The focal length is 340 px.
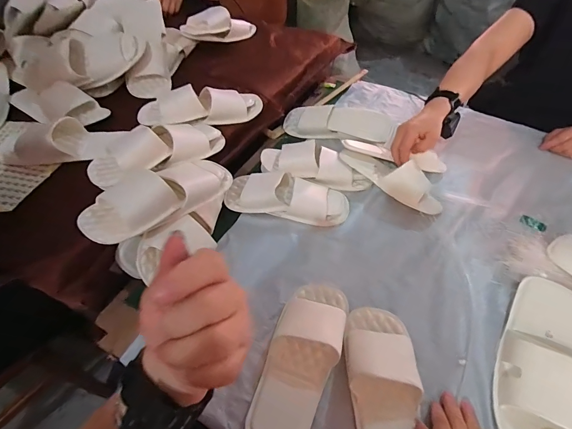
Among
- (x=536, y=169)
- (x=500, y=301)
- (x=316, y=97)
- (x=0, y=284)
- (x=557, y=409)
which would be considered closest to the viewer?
(x=557, y=409)

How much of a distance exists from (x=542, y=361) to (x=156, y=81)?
0.88m

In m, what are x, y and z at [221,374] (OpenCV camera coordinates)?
(-0.037, 0.091, 0.191)

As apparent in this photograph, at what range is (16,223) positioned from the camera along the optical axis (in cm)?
58.4

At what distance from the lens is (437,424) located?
0.41 m

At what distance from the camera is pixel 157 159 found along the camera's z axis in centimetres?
55.3

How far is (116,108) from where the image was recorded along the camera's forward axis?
0.74 m

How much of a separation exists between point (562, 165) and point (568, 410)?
608 millimetres

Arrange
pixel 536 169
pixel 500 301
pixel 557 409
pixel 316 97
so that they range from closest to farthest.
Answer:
pixel 557 409 → pixel 500 301 → pixel 536 169 → pixel 316 97

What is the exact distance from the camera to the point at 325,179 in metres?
0.70

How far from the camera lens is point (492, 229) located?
65.3 cm

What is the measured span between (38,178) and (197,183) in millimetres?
289

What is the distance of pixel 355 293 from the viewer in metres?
0.56

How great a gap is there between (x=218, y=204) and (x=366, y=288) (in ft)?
1.00

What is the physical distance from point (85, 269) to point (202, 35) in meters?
0.67

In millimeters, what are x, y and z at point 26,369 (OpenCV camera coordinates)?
(-578, 346, 753)

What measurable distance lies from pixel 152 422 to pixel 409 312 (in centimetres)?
42.8

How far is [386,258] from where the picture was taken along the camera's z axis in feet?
1.99

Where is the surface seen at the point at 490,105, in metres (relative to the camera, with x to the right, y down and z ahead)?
(0.658, -0.350, 1.088)

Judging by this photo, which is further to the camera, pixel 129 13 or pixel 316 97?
pixel 316 97

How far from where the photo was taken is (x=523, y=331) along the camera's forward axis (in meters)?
0.51

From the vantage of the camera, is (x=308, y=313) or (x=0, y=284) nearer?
(x=308, y=313)

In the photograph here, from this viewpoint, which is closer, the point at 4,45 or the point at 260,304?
the point at 260,304
